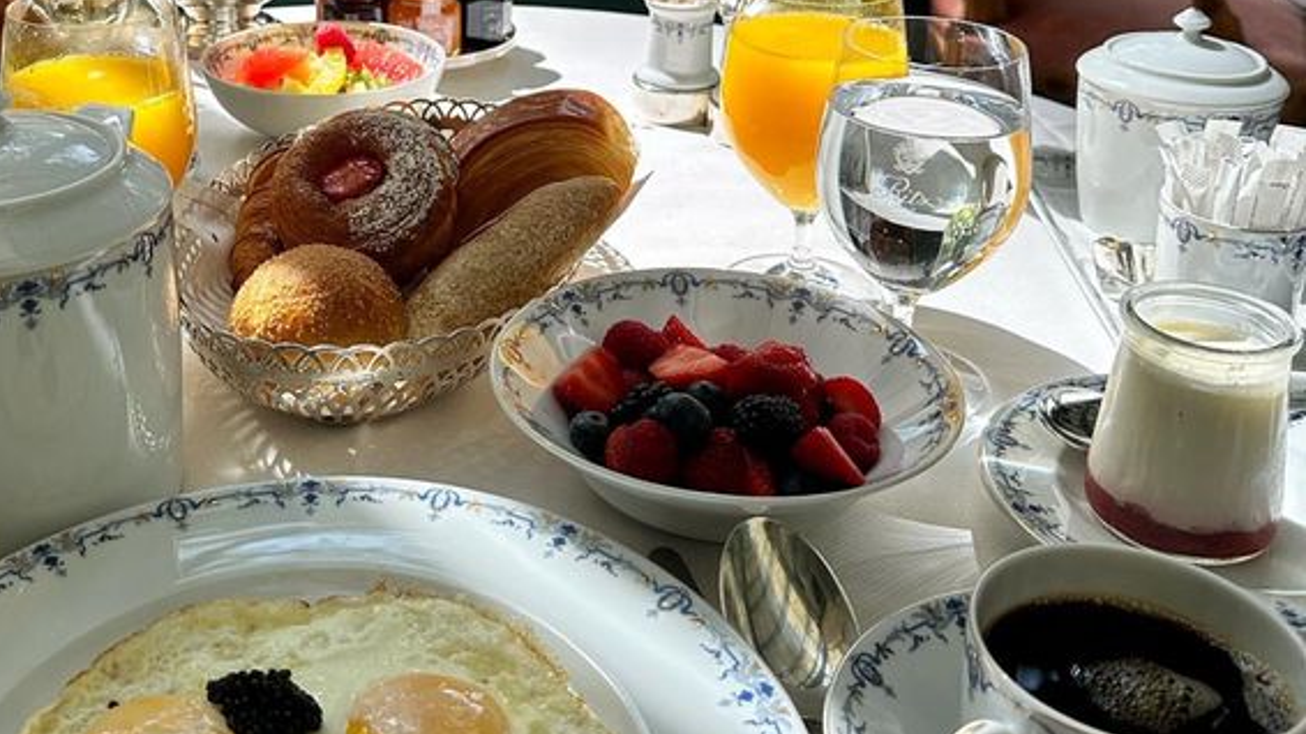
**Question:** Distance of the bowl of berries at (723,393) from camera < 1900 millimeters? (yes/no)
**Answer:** yes

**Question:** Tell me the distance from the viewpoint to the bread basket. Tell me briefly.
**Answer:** Looks like 831 millimeters.

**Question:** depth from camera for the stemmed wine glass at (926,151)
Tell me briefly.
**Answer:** Approximately 869 millimeters.

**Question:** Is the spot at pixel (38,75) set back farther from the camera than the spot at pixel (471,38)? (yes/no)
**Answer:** no

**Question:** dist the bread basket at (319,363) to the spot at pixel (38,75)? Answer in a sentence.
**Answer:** I get 214 millimeters.

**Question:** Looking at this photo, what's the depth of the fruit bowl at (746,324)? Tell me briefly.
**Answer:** Roughly 864 millimeters.

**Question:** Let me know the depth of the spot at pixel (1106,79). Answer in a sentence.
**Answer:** I'd estimate 965 millimeters.

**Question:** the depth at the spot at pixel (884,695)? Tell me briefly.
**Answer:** Around 676 millimeters.

